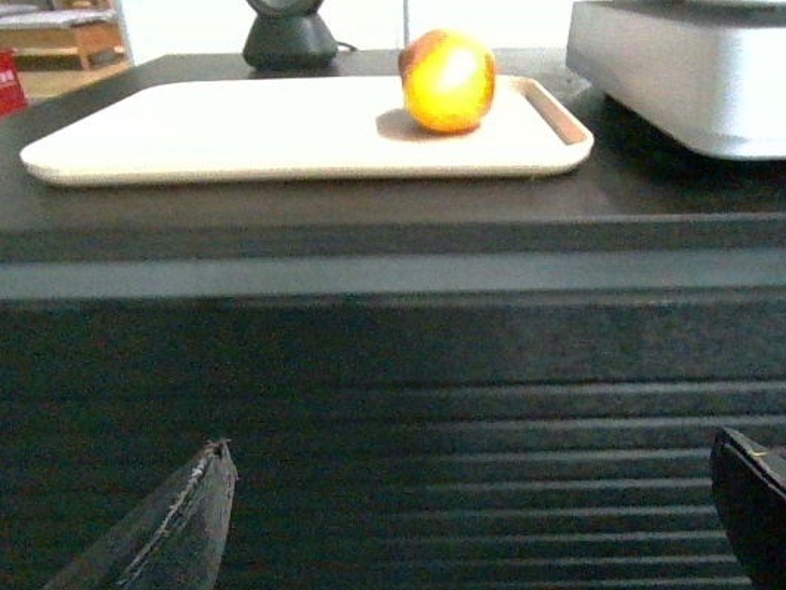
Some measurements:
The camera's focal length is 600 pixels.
the mango broader than 42 millimetres
(yes/no)
Yes.
How much distance lies between the stand and the mango, point to point? (in mm) No need to be exact.
Approx. 355 millimetres.
Please tell me whether the stand or the mango is farther from the camera.
The stand.
